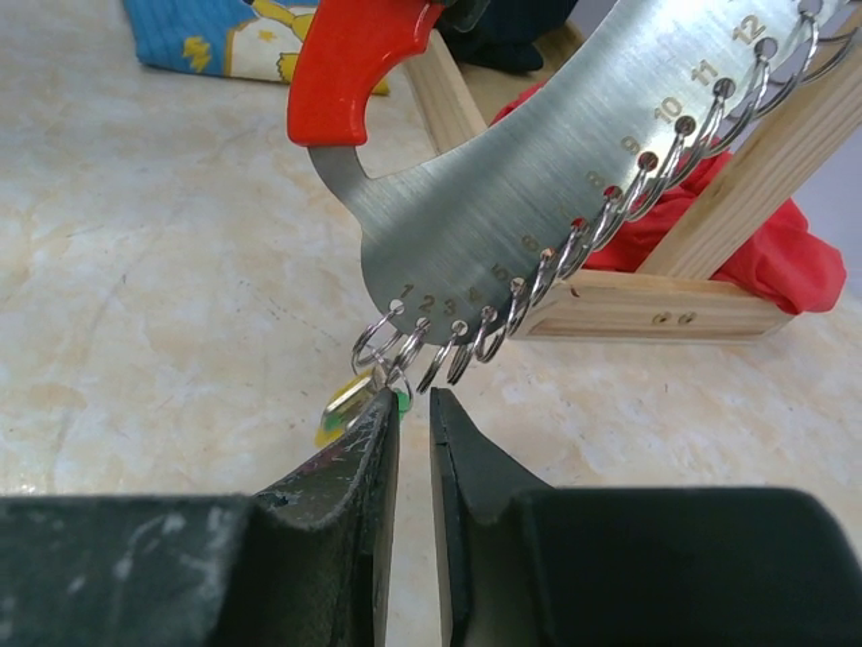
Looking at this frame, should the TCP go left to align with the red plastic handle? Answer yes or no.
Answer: yes
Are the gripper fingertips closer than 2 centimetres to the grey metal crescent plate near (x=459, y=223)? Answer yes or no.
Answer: no
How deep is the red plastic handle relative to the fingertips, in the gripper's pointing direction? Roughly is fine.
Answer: The forward distance from the fingertips along the tool axis to the red plastic handle is 5 centimetres.
